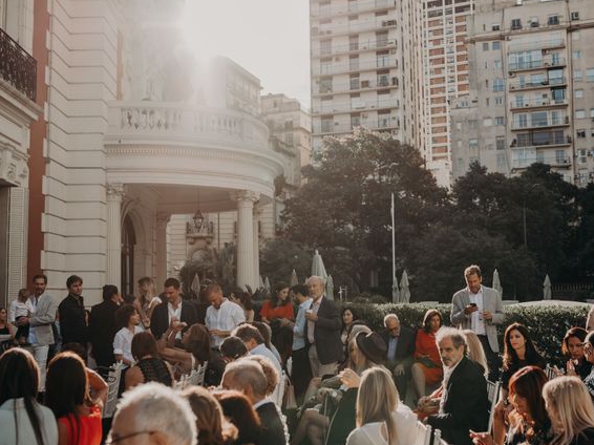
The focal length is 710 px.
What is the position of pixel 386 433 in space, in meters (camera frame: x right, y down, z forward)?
(0.55, 1.30, 4.39)

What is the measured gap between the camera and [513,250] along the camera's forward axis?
138 ft

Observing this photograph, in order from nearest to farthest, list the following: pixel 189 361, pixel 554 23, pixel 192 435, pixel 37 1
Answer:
pixel 192 435 < pixel 189 361 < pixel 37 1 < pixel 554 23

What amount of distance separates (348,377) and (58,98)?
11.0m

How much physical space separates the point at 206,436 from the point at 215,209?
58.6 ft

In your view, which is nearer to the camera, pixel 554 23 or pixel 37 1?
pixel 37 1

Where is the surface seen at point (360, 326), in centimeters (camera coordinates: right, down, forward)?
(79, 130, 884)

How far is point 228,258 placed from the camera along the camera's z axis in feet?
148

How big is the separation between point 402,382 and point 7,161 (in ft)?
24.1

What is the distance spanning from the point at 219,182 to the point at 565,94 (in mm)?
65080

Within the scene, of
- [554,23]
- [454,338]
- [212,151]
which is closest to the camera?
[454,338]

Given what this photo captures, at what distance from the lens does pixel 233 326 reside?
32.9 ft

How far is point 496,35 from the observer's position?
247 ft

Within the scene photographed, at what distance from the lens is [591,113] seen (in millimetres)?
72653

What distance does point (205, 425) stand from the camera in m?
3.23

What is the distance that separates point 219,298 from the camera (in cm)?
988

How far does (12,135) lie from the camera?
11.8 metres

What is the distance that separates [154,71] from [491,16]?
62.0 metres

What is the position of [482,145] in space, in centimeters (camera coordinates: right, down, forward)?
(1966, -819, 7590)

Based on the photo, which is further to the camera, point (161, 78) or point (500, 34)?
point (500, 34)

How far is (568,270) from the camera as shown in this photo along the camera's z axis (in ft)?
169

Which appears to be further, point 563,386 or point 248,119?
point 248,119

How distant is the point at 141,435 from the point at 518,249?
1683 inches
